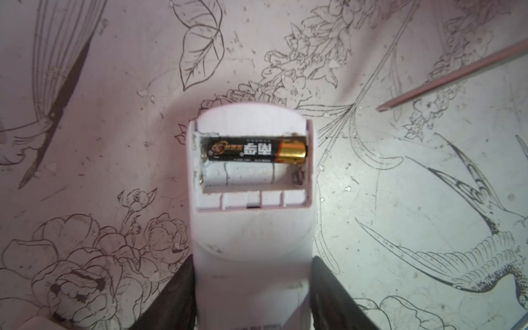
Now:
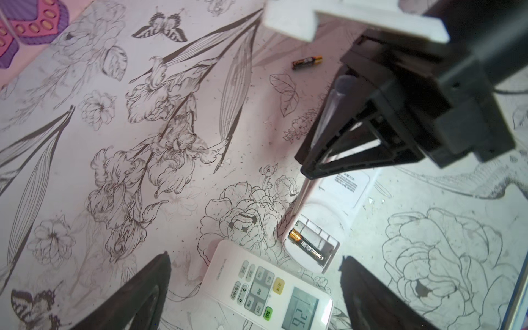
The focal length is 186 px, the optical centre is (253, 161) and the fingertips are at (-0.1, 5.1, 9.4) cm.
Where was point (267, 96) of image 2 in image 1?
[155, 25]
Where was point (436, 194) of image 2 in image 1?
[406, 276]
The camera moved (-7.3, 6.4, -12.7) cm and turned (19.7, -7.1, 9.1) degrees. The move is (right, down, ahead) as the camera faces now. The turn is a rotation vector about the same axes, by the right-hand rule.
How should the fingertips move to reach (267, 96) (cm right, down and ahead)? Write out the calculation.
Same point in image 1: (155, 25)
Lens distortion: small
With the camera's turn undone = (155, 25) rotated by (-19.7, 7.1, -9.1) degrees = (183, 122)
Shift in x = 183 - 267 = -84 px
Pixels from centre = 183 - 253 = -70 px
Depth = (focal length × move right - pixels from centre × move ahead) / shift = (186 × (-7.3) - (-70) × (-12.7)) / (-84) = (-1357.8 - 889) / (-84) = -2246.8 / (-84) = 26.7 cm
Right of the camera ≈ 2.1 cm
Down from the camera ≈ -8.8 cm
From the fingertips = (right, down, depth) - fingertips = (2.1, -8.8, 26.7) - (-0.1, 5.1, 9.4) = (2.2, -13.9, 17.3) cm
Between the fingers? no
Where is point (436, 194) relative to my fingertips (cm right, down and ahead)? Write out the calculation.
Same point in image 1: (406, 276)
Lens distortion: small
With the camera's turn undone = (406, 276) rotated by (-19.7, 7.1, -9.1) degrees = (552, 379)
Shift in y = 379 - 194 = 185 px
Pixels from centre = 379 - 161 = 218 px
Depth = (focal length × move down - pixels from centre × move ahead) / shift = (186 × 6.4 - 218 × (-12.7)) / 185 = (1190.4 - (-2768.6)) / 185 = 3959 / 185 = 21.4 cm
Right of the camera ≈ 21.2 cm
Down from the camera ≈ 3.5 cm
From the fingertips = (right, down, depth) - fingertips = (21.2, 3.5, 21.4) - (-0.1, 5.1, 9.4) = (21.3, -1.6, 12.0) cm
Between the fingers? no
